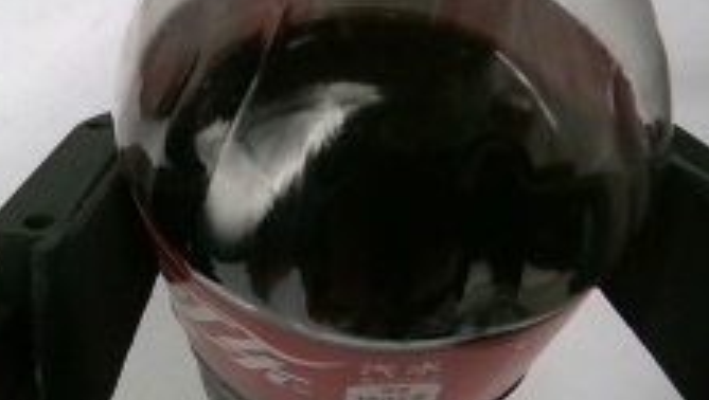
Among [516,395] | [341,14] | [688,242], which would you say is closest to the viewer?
[341,14]

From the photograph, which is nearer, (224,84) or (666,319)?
(224,84)

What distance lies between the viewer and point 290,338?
0.245 feet

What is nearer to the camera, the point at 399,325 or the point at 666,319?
the point at 399,325

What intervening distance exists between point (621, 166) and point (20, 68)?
255 mm

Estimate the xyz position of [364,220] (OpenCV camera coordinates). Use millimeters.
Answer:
(1, 2, 68)

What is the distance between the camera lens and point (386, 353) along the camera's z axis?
0.243 feet

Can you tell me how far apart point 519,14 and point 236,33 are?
0.028m

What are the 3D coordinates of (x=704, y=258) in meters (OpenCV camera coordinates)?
(0.042, 0.007, 0.085)

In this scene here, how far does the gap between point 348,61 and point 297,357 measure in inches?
1.32

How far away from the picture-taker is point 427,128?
6.6 centimetres

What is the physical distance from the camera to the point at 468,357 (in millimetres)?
78

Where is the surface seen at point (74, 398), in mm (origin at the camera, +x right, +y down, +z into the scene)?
(-31, 22, 78)

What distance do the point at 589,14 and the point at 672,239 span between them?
0.118ft

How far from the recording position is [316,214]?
6.8 cm

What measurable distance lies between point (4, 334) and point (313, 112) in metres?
0.040

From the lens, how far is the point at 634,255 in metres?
0.098

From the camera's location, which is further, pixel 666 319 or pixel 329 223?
pixel 666 319

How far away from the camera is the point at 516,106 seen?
6.7 centimetres

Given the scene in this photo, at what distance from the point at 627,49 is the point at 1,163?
9.11 inches

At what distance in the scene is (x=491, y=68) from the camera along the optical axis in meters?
0.066

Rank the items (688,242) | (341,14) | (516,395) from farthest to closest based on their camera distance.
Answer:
(516,395), (688,242), (341,14)

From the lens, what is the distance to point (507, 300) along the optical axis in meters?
0.073
